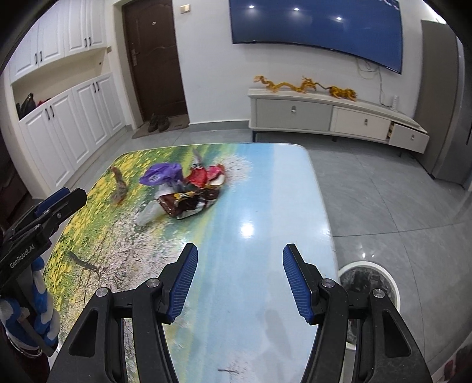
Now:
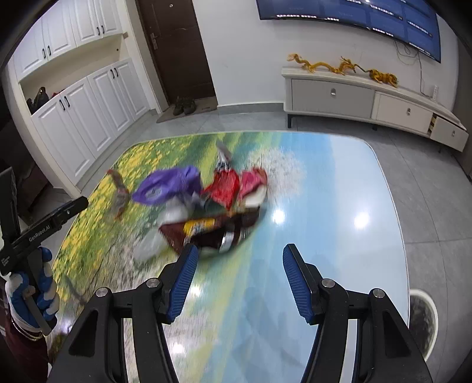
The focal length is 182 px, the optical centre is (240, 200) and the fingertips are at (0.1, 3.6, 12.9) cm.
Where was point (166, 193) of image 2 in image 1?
[162, 178]
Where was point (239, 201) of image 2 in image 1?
[207, 183]
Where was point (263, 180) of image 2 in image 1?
[222, 170]
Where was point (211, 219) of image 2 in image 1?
[191, 191]
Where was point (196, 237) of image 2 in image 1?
[181, 201]
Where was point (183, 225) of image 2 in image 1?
[173, 195]
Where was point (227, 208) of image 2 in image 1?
[200, 187]
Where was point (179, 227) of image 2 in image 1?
[171, 196]
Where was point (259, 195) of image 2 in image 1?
[219, 179]
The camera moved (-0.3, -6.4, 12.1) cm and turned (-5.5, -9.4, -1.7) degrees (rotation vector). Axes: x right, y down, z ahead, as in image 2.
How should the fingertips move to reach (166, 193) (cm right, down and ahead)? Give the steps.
Match in image 1: (162, 178)
Lens distortion: too large to triangulate
Estimated depth ≈ 18.7 cm
Right of the camera ≈ -8.0 cm
Down from the camera ≈ -0.8 cm
Offset = (right, down, depth) − fingertips = (-8.0, -0.8, 18.7) − (0.1, 3.6, 12.9) = (-8.1, -4.4, 5.8) cm
Between the fingers? no
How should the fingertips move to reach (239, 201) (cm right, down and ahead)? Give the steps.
Match in image 1: (207, 183)
Lens distortion: small
Corrected for the turn = (207, 183) rotated by (5.5, 9.4, 1.7) degrees = (238, 165)
Parallax in y = 165 − 201 = -36 px
Pixels from centre = 165 − 200 = -35 px
Depth = (focal length × move down − pixels from centre × move ahead) / parallax = (182 × (-6.4) − (-35) × 12.1) / (-36) = (-1164.8 − (-423.5)) / (-36) = -741.3 / (-36) = 20.6 cm
Right of the camera = (x − centre x) × depth / focal length = (239 − 240) × 20.6 / 182 = -0.1 cm
Down from the camera = (y − centre y) × depth / focal length = (201 − 200) × 20.6 / 182 = 0.1 cm
Offset = (right, down, depth) − fingertips = (-0.1, 0.1, 20.6) − (0.1, 3.6, 12.9) = (-0.2, -3.5, 7.7) cm
Between the fingers? no
